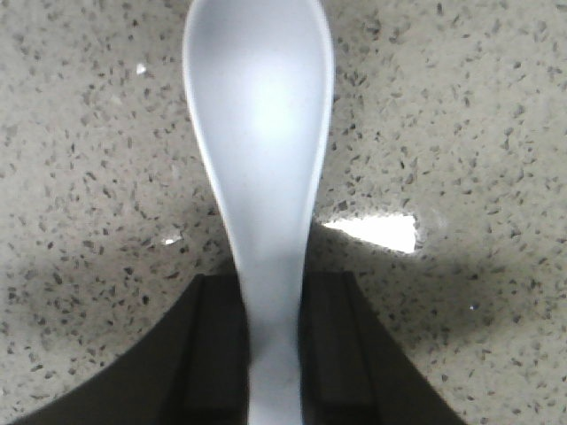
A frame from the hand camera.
- Does the gap between the lens and the spot at (446, 116) exceed 20 cm? Answer yes or no.
- no
- Give me the range from the camera to the spot at (137, 88). Answer in cm.
- 12.8 cm
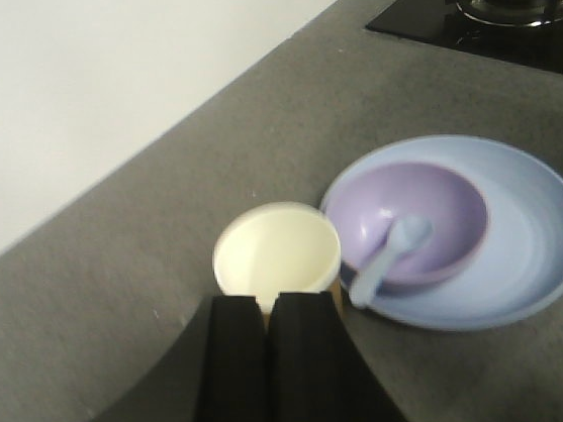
- Does the gap between the lens and the spot at (259, 141) exceed 30 cm? Answer yes or no.
- yes
- Give me the range from the camera to the spot at (207, 321). Answer in cm.
- 10.5 cm
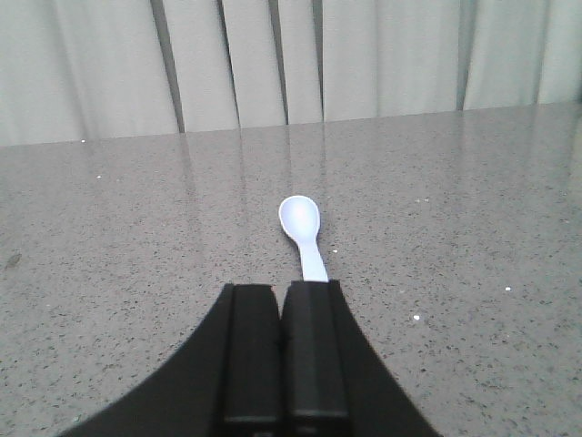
- Does the gap between the lens and the spot at (26, 377) exceed 20 cm? Answer yes or no.
- yes
- Give me the range from the camera to the spot at (342, 330). Answer in cm.
- 9.0 cm
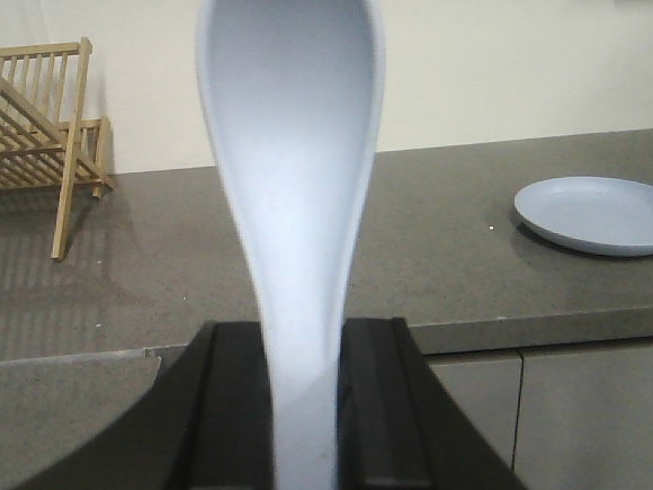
- Does the gap between the lens and the spot at (246, 55) exceed 6 cm? Answer yes or no.
- yes
- Give me the range from the camera to the spot at (608, 475). Answer in cm.
- 74.4 cm
